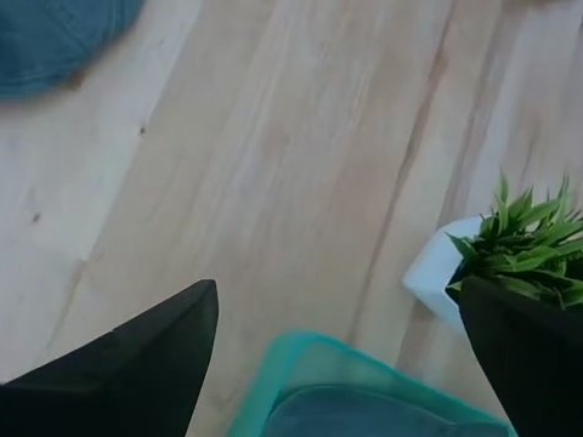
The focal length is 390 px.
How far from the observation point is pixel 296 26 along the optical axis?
11.87 inches

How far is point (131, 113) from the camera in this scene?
26.3 centimetres

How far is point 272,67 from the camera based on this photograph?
293 millimetres

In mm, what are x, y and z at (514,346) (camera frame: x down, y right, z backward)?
(27, 48, -83)

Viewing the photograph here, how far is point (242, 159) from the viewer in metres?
0.282

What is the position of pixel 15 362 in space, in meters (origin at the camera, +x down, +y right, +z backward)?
(0.086, -0.165, -0.234)

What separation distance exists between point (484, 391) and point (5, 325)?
1.163ft

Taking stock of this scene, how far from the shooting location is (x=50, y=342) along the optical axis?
240 millimetres

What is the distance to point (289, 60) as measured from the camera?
29.8 cm

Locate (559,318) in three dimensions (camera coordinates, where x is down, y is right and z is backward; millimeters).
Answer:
(20, 53, -76)

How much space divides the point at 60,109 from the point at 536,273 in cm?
29.7

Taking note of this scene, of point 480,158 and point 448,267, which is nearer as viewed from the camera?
point 448,267

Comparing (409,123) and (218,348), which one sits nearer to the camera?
(218,348)

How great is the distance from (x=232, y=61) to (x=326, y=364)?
0.760 feet

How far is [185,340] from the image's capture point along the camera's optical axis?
0.277 feet

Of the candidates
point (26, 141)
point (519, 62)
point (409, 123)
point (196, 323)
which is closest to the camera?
point (196, 323)

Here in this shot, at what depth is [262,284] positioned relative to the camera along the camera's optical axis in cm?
28.0

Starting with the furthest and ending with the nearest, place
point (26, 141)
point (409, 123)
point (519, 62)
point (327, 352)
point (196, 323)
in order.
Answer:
point (519, 62)
point (409, 123)
point (327, 352)
point (26, 141)
point (196, 323)

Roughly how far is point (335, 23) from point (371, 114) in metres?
0.077

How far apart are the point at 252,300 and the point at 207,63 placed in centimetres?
17.0

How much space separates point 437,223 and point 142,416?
11.68 inches

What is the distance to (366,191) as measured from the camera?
30.8 centimetres

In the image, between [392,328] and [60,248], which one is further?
[392,328]
